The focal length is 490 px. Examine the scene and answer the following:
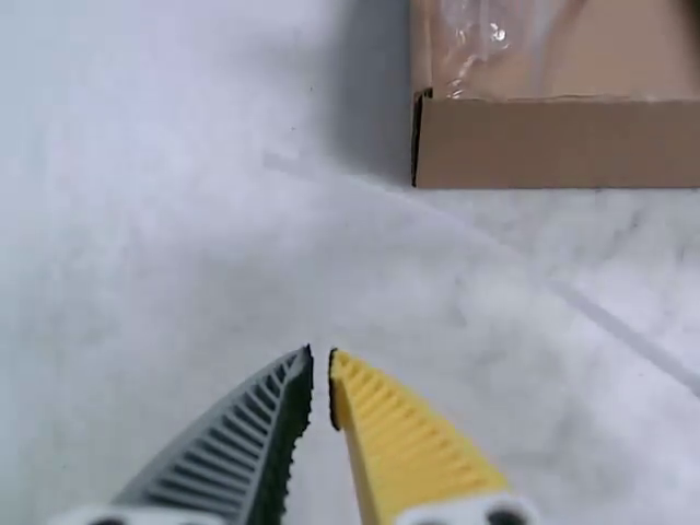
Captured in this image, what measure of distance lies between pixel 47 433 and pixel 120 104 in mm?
142

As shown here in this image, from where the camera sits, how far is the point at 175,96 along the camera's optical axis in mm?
224

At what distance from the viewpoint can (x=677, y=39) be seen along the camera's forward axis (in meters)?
0.214

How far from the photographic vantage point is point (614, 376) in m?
0.166

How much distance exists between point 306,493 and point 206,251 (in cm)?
9.9

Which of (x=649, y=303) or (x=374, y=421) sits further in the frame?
(x=649, y=303)

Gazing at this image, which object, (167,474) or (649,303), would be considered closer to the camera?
(167,474)

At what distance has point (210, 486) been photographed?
83mm

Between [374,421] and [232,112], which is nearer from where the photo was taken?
[374,421]

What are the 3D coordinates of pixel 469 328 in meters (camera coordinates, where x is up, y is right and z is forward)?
(-0.023, 0.042, 0.177)

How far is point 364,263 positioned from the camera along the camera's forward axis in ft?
0.624

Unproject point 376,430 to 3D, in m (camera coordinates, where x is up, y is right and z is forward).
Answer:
(-0.034, 0.005, 0.100)

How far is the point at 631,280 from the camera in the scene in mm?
178

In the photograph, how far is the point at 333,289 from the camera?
7.40 inches

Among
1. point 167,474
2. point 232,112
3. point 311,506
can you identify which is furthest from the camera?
point 232,112

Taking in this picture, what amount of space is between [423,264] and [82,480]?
14.3cm

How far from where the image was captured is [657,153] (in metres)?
0.177

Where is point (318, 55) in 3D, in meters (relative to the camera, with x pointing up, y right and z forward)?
(0.096, -0.015, 0.227)

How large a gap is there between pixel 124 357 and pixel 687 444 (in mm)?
196

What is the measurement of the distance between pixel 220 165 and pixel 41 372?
106mm

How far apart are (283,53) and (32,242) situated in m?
0.136

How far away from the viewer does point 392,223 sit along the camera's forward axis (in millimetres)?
195

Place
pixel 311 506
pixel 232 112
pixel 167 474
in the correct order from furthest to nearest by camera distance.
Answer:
pixel 232 112 > pixel 311 506 > pixel 167 474
